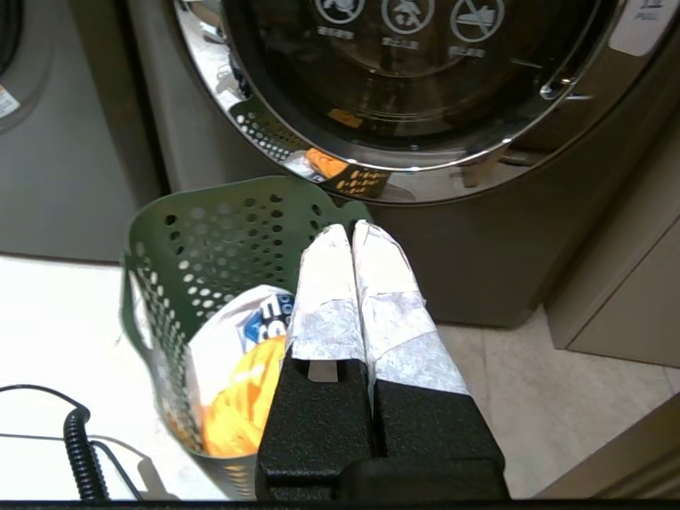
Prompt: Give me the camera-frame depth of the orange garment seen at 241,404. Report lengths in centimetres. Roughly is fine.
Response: 61

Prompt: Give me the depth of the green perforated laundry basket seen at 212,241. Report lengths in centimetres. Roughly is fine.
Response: 70

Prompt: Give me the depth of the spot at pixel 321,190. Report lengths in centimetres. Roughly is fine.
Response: 65

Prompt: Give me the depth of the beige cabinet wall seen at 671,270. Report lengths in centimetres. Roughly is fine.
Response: 69

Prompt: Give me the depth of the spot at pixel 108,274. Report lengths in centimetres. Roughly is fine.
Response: 91

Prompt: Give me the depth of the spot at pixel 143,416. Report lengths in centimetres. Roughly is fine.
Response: 72

